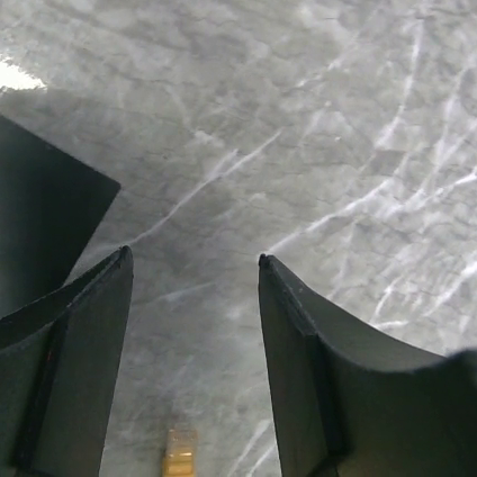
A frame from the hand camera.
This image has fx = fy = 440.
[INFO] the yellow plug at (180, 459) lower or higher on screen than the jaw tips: lower
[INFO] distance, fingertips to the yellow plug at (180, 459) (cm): 9.8
